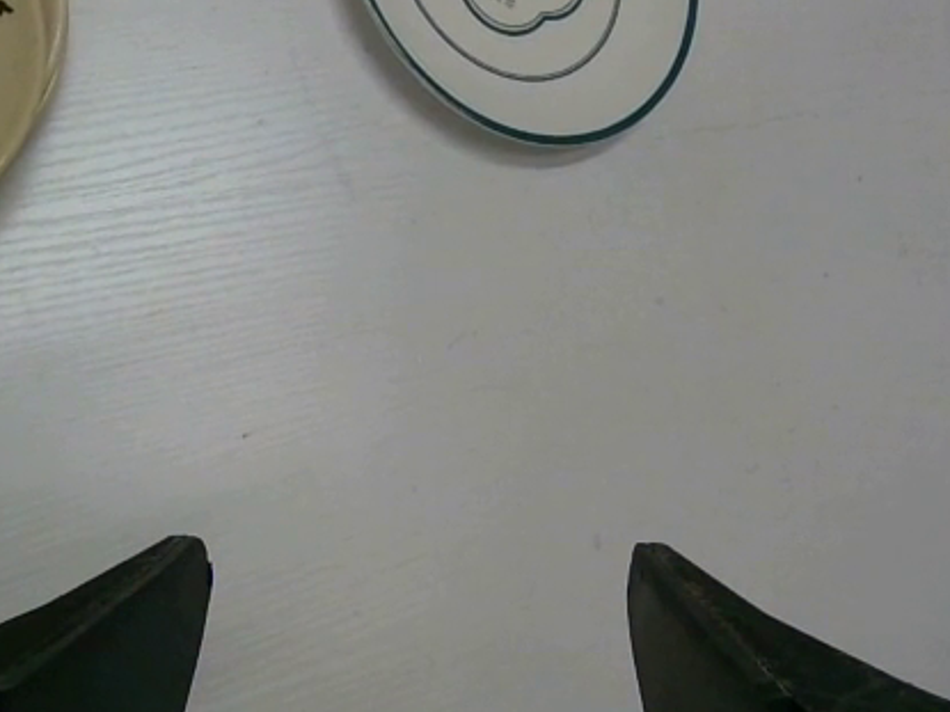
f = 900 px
The off-center distance of the plate at pixel 541,14 from the gripper centerline is 4.6 cm to the right.
The axial distance from the jaws to the plate at pixel 541,14 is 33.0 cm.
